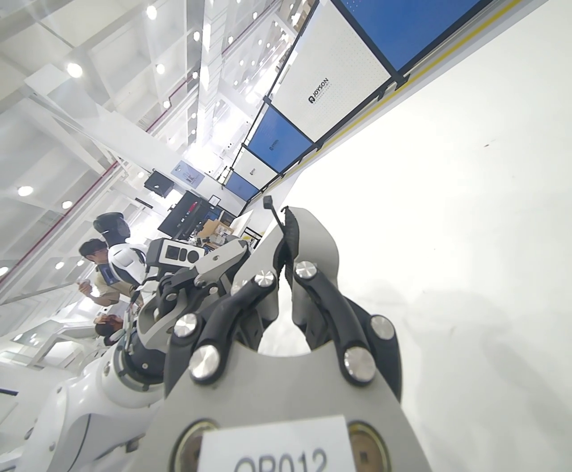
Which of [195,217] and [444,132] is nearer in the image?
[444,132]

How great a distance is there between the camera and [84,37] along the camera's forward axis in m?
2.999

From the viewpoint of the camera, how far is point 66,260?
4.689 m

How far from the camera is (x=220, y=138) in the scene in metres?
5.655

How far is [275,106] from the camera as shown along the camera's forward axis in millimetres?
2771

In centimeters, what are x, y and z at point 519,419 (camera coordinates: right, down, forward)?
(11.2, 9.5, 9.5)

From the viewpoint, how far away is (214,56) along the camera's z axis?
463.9 centimetres

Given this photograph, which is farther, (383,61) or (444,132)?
(383,61)

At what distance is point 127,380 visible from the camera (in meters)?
0.178

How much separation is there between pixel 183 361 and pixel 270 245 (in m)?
0.060

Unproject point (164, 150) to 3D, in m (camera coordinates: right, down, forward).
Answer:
(-2.704, -1.606, 4.302)

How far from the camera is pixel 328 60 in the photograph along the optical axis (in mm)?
2044

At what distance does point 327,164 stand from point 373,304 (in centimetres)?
42.7

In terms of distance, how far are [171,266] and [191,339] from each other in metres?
0.212

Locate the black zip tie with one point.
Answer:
(275, 216)

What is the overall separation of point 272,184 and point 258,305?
4506mm

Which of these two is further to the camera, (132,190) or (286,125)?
(132,190)

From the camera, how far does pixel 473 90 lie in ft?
0.832
